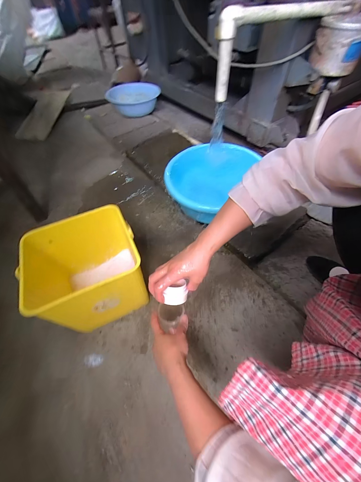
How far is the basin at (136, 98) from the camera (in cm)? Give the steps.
Opposite edges: (105, 97), (160, 93)
True size ≈ 36.5 cm
Size in the image = √((160 − 105)² + (97 − 93)²) = 55 px
Focal length ≈ 200 px
Depth = focal length × true size / size in the image = 200 × 36.5 / 55 = 132.7 cm
